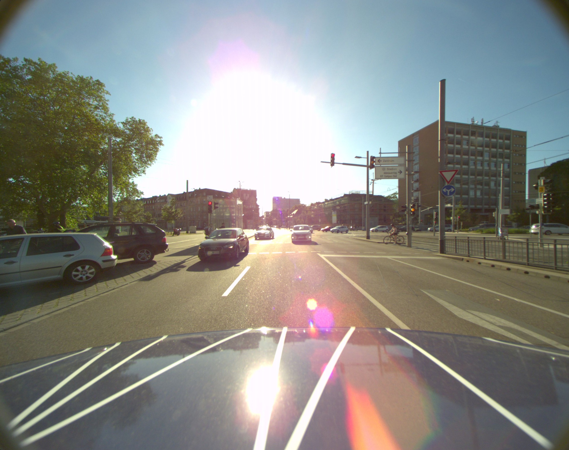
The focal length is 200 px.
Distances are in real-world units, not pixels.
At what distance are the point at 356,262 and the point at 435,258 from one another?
4.63 metres

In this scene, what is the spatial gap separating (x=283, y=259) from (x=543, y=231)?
141ft

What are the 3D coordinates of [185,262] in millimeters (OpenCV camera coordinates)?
(-4612, 1614, 9202)

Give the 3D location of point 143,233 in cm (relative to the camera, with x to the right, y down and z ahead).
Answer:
(-628, 27, 879)

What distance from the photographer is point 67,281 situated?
202 inches

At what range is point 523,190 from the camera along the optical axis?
7986cm

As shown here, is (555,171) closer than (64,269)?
No

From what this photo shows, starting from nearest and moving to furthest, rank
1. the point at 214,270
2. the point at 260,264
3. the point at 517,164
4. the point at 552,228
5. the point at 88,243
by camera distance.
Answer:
the point at 88,243
the point at 214,270
the point at 260,264
the point at 552,228
the point at 517,164

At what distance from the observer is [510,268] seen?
7170 mm

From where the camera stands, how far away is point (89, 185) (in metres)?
21.4

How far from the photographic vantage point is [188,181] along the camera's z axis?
124 feet

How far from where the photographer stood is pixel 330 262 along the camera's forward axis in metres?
8.28

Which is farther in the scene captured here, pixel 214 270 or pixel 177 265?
pixel 177 265

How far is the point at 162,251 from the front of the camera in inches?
346

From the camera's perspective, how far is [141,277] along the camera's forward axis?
6.66 metres

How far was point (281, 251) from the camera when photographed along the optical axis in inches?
475

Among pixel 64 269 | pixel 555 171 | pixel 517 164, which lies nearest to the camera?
pixel 64 269

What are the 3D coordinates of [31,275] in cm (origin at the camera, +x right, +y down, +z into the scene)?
(-608, 115, 479)

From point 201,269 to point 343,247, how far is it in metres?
9.15

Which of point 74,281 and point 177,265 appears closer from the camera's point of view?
point 74,281

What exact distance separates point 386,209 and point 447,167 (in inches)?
955

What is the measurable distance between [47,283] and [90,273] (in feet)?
2.57

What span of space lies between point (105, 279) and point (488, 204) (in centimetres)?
10857
